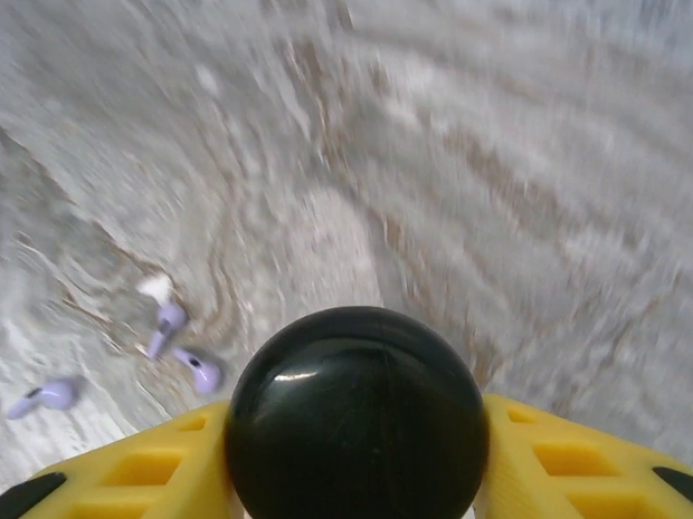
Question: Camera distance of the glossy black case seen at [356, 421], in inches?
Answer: 2.9 in.

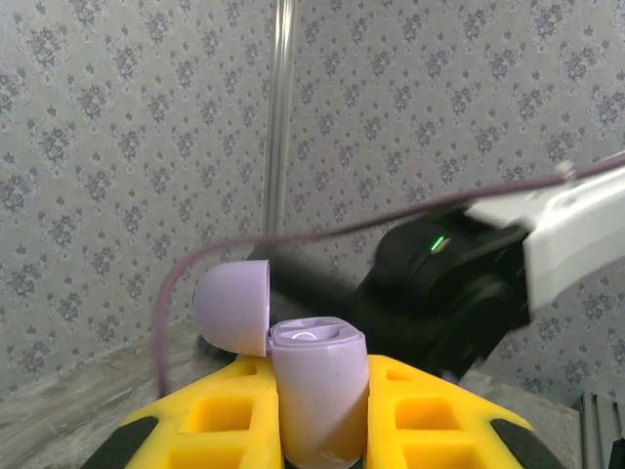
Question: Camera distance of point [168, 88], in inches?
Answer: 27.1 in.

